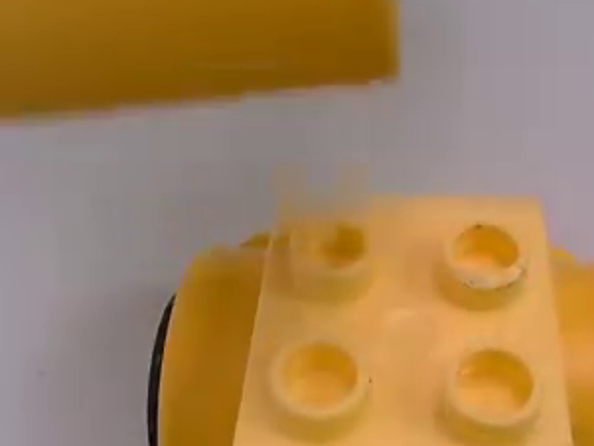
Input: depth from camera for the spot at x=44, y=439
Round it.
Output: 0.12 m
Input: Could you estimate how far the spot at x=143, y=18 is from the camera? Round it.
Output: 0.05 m
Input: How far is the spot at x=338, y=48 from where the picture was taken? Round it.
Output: 0.06 m
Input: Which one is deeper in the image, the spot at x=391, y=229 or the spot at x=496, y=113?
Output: The spot at x=496, y=113
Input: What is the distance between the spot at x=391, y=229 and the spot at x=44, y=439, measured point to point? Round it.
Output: 0.07 m
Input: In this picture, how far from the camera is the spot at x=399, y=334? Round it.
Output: 0.08 m
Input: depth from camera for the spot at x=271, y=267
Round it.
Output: 0.09 m
